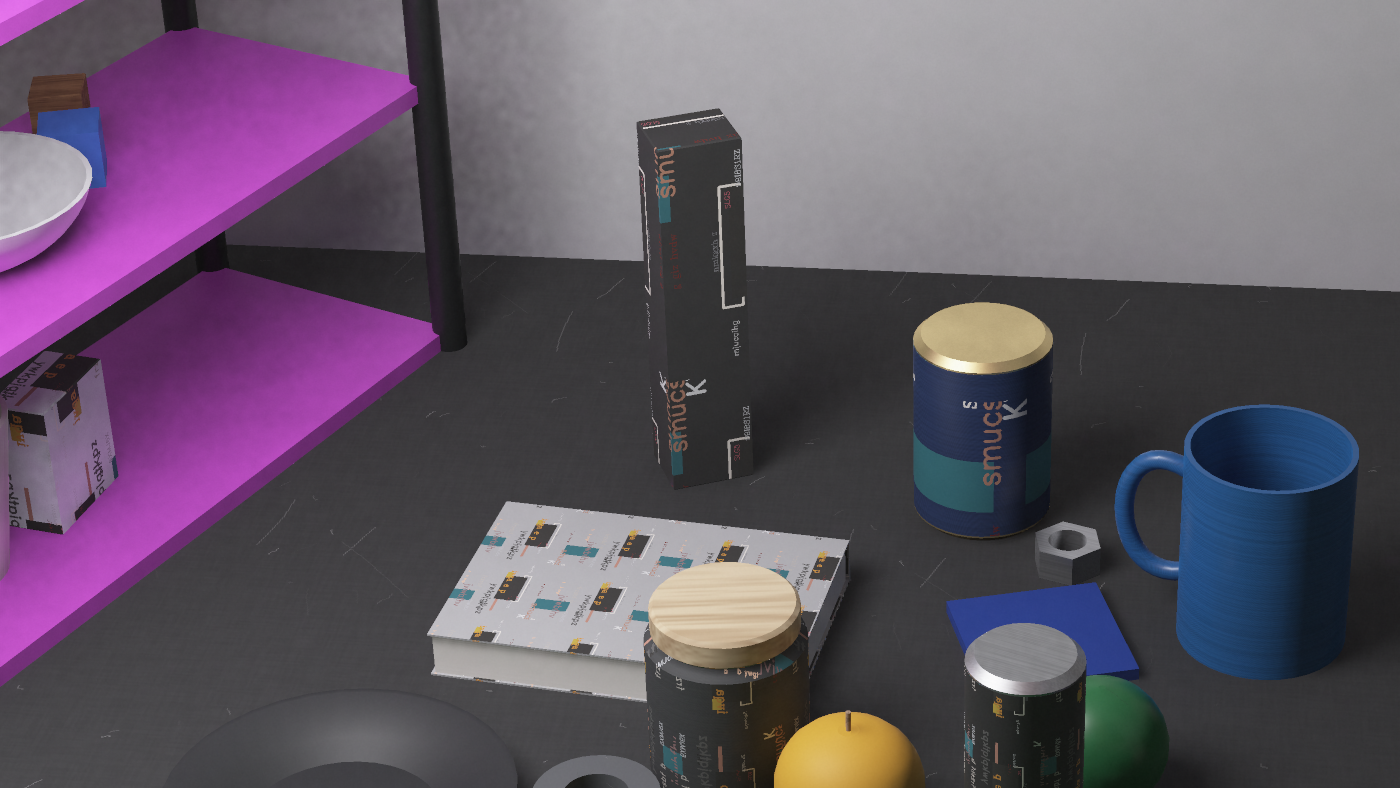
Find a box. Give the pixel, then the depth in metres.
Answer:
[696,296], 1.703 metres

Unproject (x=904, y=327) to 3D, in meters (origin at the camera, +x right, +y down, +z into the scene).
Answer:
(0.124, -0.040, 1.910)

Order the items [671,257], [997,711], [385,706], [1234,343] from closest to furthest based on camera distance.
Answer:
[997,711]
[385,706]
[671,257]
[1234,343]

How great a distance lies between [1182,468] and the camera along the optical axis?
1.587 metres

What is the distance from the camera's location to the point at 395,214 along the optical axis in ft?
6.754

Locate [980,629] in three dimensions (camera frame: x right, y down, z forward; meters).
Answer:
(0.144, 0.121, 1.619)

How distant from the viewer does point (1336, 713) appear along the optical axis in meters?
1.556

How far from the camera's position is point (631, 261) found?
1.998 meters

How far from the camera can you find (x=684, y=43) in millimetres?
1964

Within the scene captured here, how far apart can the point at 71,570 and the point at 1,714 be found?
11.7cm

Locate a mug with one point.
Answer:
(1257, 542)

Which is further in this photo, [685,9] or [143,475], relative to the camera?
[685,9]

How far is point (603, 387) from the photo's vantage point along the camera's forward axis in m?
1.862

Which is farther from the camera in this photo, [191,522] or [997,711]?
[191,522]

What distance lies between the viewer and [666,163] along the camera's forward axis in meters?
1.659

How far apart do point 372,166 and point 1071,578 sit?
610 millimetres

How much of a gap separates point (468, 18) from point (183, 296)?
248 millimetres

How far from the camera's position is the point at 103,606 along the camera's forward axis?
1.679 m

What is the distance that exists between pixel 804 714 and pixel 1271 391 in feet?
1.506
